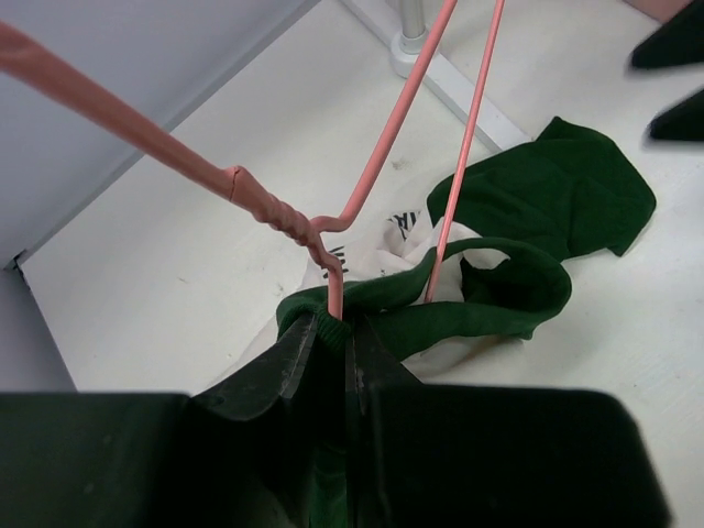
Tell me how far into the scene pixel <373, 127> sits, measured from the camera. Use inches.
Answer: About 19.9 in.
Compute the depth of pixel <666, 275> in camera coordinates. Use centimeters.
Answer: About 39.4 cm.
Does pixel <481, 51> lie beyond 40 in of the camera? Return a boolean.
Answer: False
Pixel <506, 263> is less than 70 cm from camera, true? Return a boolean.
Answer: True
